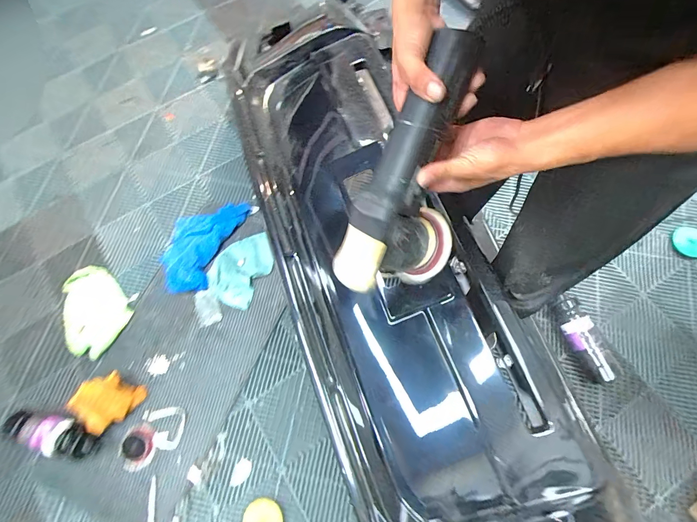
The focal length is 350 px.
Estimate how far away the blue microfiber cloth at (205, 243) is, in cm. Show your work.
Opposite edges: (228, 204), (174, 294)
Real size ≈ 34.5 cm
Size in pixels = √((228 - 174)² + (294 - 204)²) = 105 px
Distance from the camera = focal length · real size / size in pixels = 350 · 34.5 / 105 = 115.0 cm
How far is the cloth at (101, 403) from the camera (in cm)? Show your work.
Opposite edges: (88, 432), (139, 385)
Real size ≈ 19.5 cm
Size in pixels = √((139 - 88)² + (432 - 385)²) = 69 px
Distance from the camera = focal length · real size / size in pixels = 350 · 19.5 / 69 = 98.9 cm
